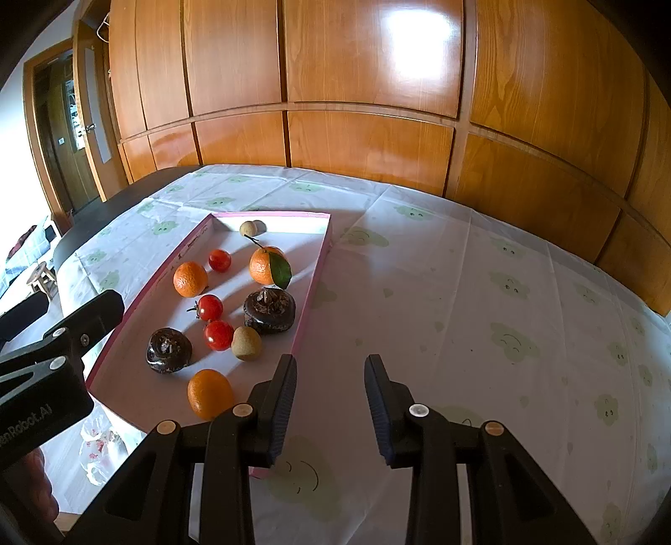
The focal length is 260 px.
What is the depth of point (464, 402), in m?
0.18
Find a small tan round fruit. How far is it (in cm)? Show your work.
Position in the image: (245, 345)
Opposite edges: (232, 340), (262, 347)
Apparent size = sqrt((262 - 232)**2 + (347 - 340)**2) = 31 px
True size ~ 2.5 cm
Distance = focal length * true size / apparent size = 260 * 2.5 / 31 = 21.0 cm
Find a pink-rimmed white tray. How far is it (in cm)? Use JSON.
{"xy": [143, 396], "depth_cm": 17.5}
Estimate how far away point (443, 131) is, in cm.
37.1
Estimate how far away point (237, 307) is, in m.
0.25
